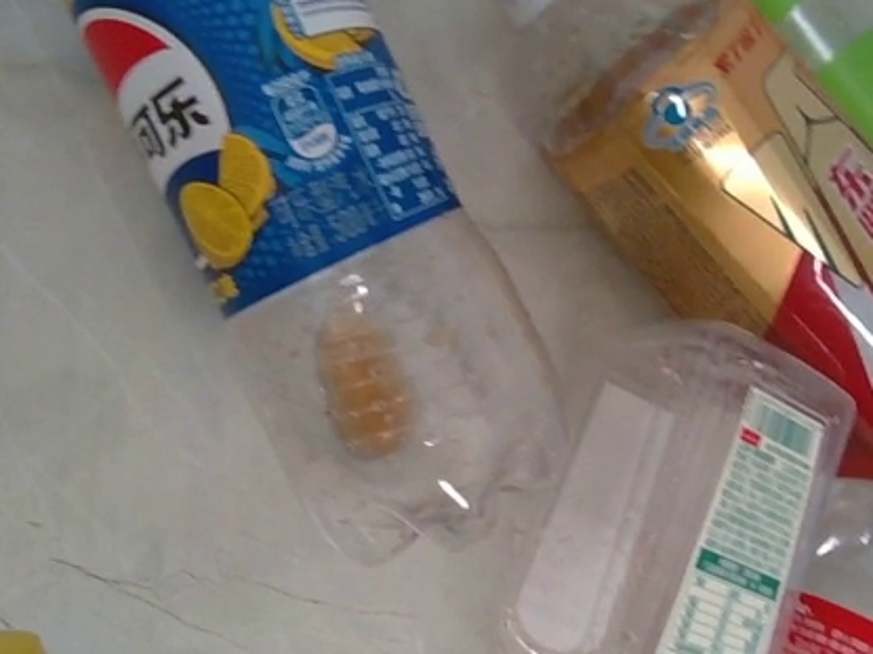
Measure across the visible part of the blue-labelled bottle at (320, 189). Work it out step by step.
Physical span ~ 5.2 cm
Edge pixels: (193, 250), (428, 138)
Span in pixels = sqrt((428 - 193)**2 + (250 - 138)**2) = 260 px
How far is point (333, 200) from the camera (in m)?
0.153
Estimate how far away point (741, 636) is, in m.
0.189
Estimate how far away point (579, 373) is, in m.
0.245
